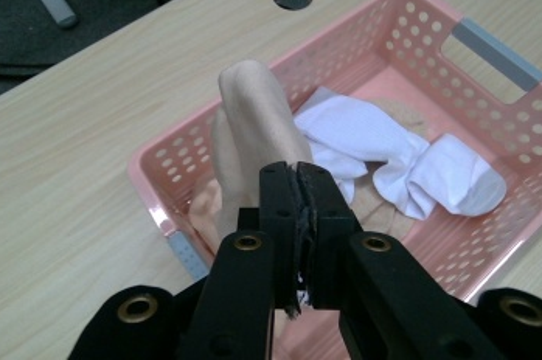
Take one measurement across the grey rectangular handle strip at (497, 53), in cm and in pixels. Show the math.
True size ≈ 7.9 cm
Edge pixels: (457, 23), (536, 83)
Size in pixels = √((536 - 457)² + (83 - 23)²) = 99 px
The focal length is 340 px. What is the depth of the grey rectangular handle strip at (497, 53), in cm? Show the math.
Depth = focal length × true size / size in pixels = 340 × 7.9 / 99 = 27.1 cm
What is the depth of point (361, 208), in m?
0.279
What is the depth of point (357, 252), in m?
0.071
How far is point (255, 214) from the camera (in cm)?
9.7
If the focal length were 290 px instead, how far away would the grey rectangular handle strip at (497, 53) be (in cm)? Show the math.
Depth = focal length × true size / size in pixels = 290 × 7.9 / 99 = 23.1 cm
